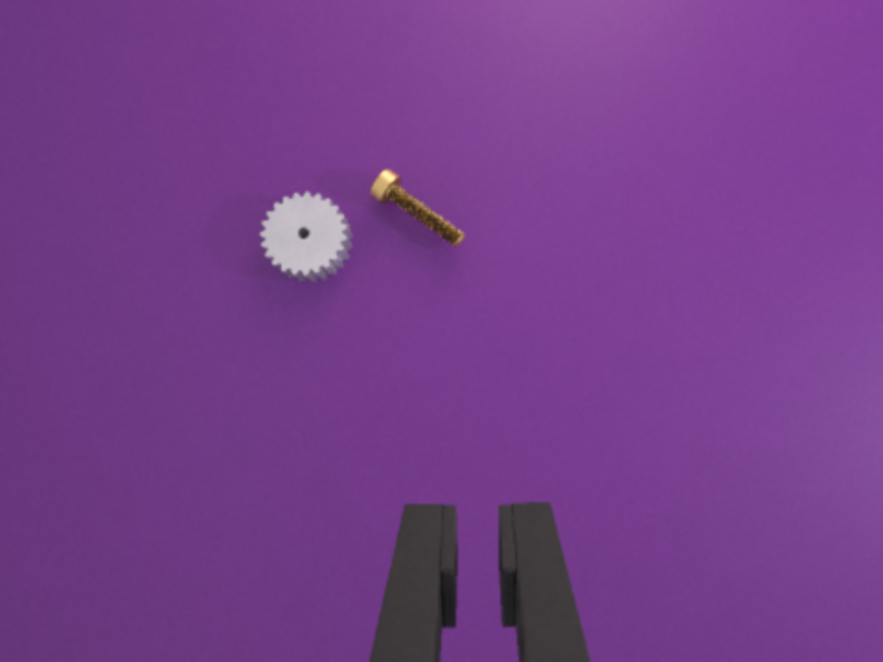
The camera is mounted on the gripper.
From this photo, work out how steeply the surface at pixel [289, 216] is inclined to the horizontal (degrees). 0 deg.
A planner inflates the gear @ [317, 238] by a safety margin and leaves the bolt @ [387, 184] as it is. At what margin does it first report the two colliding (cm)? 2.0 cm.
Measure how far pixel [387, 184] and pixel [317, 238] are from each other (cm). 5.0 cm.
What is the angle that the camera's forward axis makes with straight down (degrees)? 10 deg.
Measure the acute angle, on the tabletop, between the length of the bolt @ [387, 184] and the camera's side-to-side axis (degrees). 37 deg.
